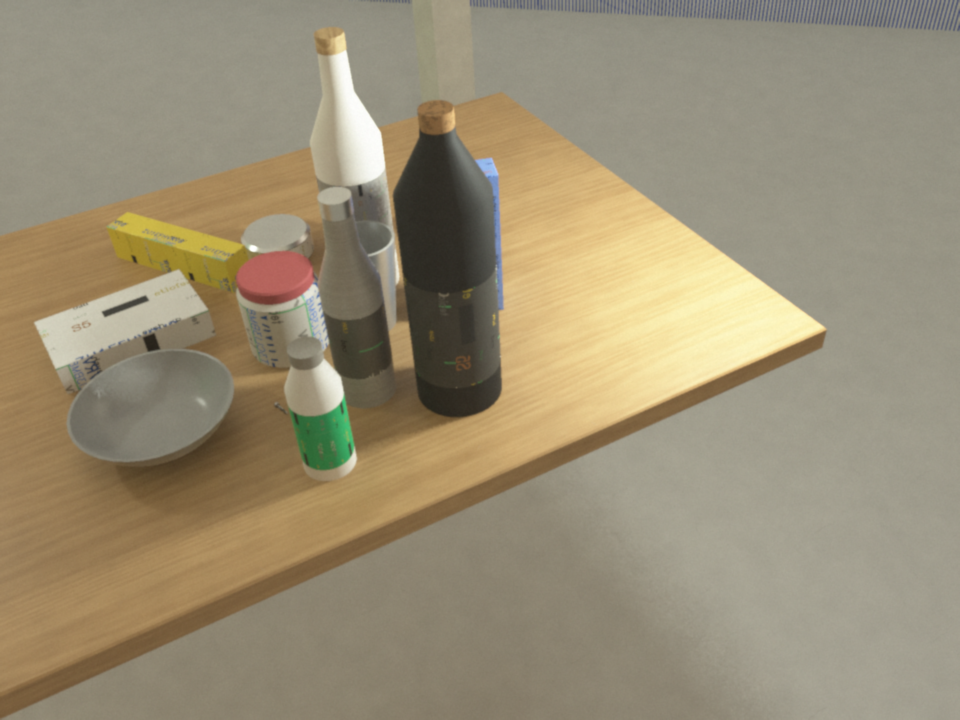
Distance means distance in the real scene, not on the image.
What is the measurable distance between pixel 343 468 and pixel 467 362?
153 mm

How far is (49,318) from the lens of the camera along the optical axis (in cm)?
102.7

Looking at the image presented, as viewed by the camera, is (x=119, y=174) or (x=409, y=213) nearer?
(x=409, y=213)

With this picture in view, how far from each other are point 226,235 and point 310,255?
13.4 cm

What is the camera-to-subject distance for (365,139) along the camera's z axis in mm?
972

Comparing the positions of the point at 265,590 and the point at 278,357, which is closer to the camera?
the point at 265,590

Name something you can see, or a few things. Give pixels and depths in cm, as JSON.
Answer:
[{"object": "can", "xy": [278, 236], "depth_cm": 113.5}, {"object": "box", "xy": [178, 250], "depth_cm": 110.9}]

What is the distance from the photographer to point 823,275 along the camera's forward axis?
8.049 feet

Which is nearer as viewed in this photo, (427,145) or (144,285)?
(427,145)

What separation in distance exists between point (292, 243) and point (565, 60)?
8.868 ft

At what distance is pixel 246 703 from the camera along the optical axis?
1608 mm

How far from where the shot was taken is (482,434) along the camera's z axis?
0.911 metres

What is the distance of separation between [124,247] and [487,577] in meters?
0.952

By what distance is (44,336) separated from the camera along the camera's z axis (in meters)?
1.003

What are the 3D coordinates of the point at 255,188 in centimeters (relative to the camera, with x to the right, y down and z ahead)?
(-31.3, -23.9, 129.6)

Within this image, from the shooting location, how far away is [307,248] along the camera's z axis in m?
1.143

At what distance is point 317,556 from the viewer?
813mm

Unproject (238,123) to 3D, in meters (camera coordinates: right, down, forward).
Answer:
(-0.857, -0.839, 3.300)
